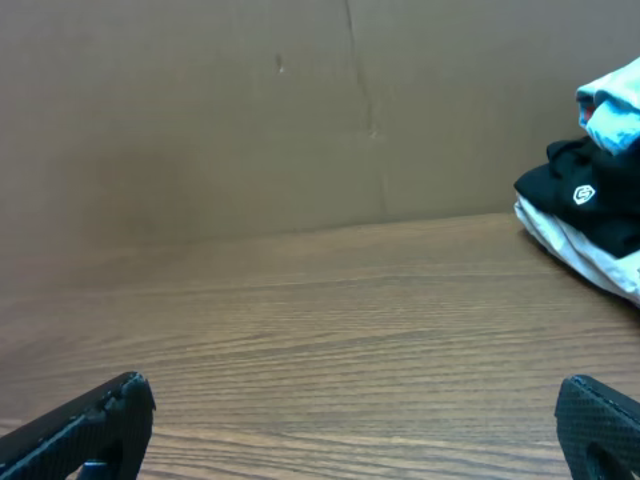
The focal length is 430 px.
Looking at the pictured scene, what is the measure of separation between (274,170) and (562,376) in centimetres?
46.1

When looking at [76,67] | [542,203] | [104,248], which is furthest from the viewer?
[104,248]

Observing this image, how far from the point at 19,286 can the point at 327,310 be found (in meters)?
0.551

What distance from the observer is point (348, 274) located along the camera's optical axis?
1.724 feet

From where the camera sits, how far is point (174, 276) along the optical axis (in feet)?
2.074

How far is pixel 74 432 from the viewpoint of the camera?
2.88 inches

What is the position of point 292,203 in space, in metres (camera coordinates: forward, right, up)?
(0.663, -0.040, 0.056)

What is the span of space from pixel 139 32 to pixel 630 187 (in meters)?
0.593

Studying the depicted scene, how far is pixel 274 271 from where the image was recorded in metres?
0.577

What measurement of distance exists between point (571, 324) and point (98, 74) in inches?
26.24

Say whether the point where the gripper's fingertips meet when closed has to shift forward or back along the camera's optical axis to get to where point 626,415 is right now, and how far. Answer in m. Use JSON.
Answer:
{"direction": "back", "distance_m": 0.026}

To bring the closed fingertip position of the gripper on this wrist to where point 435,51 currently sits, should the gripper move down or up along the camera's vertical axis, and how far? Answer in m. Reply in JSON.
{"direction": "up", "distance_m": 0.263}

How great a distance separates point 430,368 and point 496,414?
6.7 cm

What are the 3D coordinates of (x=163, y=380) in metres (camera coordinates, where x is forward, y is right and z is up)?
(0.420, -0.147, -0.133)

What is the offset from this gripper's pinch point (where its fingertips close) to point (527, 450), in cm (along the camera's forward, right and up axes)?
(17.3, 12.6, -10.1)

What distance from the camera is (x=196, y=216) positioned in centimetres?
71.7

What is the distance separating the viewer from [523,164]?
0.555 m

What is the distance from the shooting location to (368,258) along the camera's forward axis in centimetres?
55.4

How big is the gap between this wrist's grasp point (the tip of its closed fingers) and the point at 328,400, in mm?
270

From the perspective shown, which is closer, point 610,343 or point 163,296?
point 610,343

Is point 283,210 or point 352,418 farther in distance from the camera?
point 283,210

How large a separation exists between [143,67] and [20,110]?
23.3 cm

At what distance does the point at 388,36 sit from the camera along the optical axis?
0.517 metres

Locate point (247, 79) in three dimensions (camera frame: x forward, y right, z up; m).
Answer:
(0.582, -0.095, 0.213)

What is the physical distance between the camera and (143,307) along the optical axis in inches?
22.31

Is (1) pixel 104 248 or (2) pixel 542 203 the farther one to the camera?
(1) pixel 104 248

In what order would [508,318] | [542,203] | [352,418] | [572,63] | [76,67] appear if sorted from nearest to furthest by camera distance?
[352,418]
[508,318]
[542,203]
[572,63]
[76,67]
